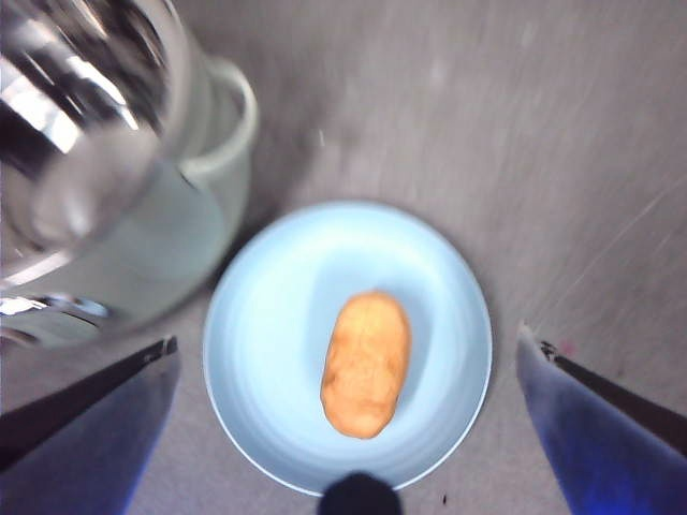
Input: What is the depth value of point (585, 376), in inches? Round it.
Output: Its depth is about 3 inches.
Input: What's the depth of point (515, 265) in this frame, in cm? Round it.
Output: 37 centimetres or so.
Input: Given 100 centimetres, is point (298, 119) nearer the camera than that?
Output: Yes
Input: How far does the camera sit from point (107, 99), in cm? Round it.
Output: The camera is 39 centimetres from point (107, 99).
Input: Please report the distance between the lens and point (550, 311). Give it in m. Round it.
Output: That's 0.35 metres.
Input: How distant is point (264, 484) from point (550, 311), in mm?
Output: Approximately 235 millimetres.
